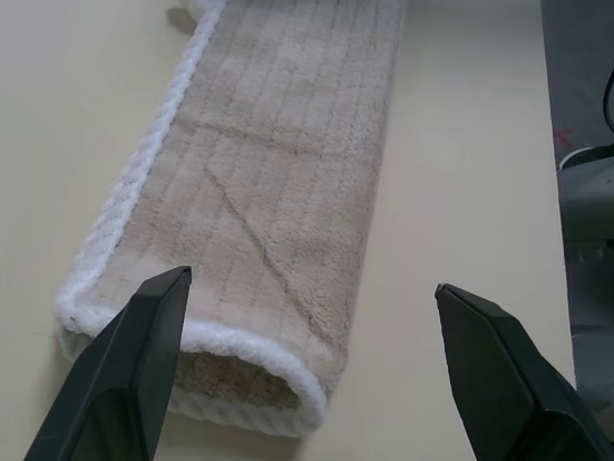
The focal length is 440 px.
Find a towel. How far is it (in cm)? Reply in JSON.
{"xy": [245, 186], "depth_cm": 20.0}
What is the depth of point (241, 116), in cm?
21.9
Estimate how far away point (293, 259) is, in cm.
18.5
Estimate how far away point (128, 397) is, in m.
0.079
